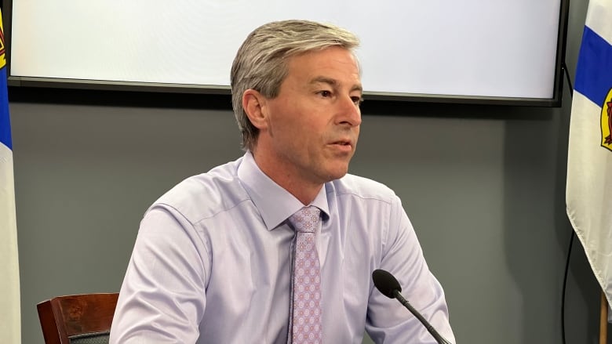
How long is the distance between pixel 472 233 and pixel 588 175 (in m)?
0.67

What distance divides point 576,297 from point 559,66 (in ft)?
3.50

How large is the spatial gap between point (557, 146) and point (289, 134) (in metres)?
2.98

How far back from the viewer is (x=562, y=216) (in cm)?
616

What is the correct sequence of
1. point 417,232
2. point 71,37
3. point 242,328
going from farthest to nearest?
point 417,232
point 71,37
point 242,328

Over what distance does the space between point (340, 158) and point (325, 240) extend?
0.70 ft

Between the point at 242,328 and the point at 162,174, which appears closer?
the point at 242,328

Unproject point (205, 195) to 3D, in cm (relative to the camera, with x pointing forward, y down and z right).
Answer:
(323, 5, -21)

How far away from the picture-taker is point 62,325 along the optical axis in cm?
316

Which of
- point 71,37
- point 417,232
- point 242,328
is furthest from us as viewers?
point 417,232

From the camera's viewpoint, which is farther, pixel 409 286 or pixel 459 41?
pixel 459 41

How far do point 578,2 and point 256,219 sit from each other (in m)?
3.18

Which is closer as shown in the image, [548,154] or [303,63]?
[303,63]

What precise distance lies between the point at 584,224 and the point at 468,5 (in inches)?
36.1

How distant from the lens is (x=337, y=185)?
356 centimetres

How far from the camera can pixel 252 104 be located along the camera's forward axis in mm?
3445

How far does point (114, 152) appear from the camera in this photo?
514cm

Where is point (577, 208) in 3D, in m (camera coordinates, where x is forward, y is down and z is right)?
(5.57, 0.14, 1.01)

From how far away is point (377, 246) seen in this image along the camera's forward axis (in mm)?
3445

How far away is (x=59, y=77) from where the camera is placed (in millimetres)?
4844

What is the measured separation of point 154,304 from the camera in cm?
280

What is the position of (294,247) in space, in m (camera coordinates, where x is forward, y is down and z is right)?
(3.20, 0.16, -0.02)

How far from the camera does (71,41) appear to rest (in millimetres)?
4832
